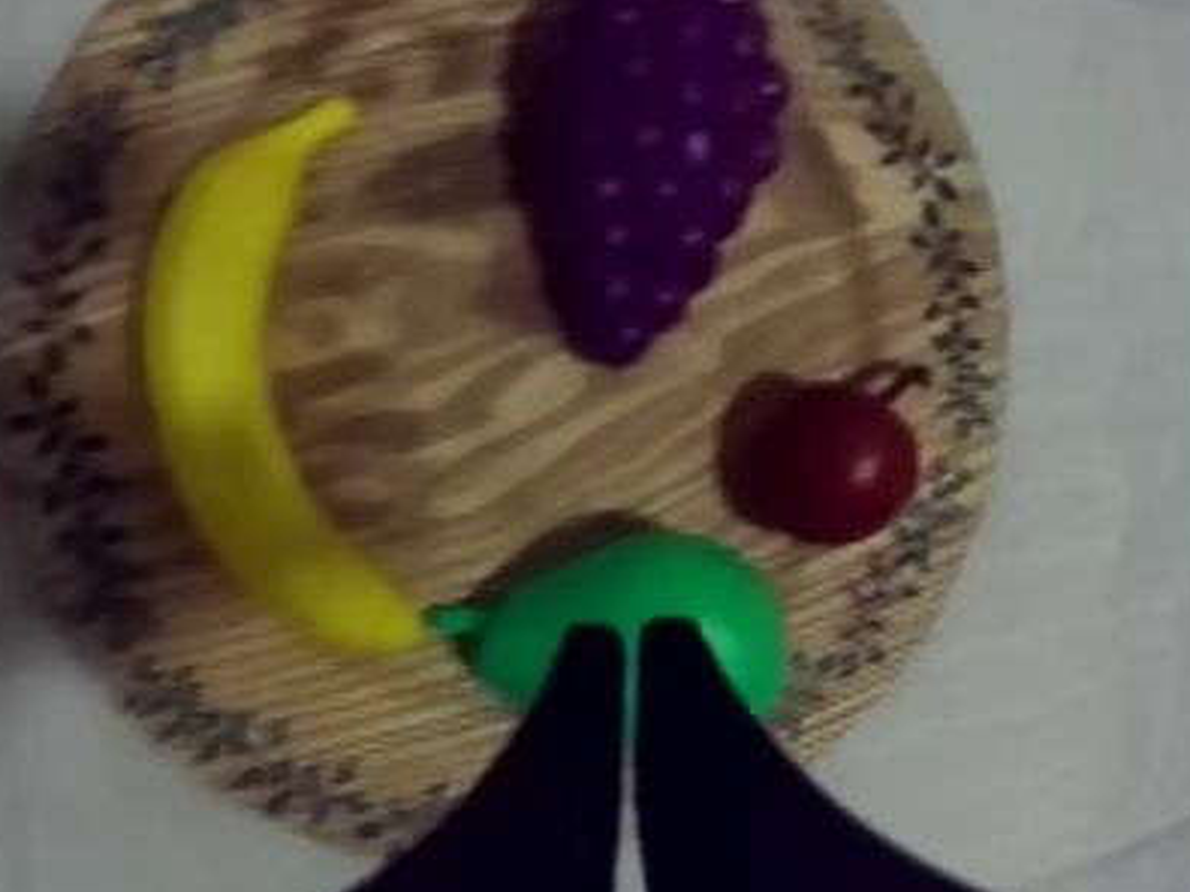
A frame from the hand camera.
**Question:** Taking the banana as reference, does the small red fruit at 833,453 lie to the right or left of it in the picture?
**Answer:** Right

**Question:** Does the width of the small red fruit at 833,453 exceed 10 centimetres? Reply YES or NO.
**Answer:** NO

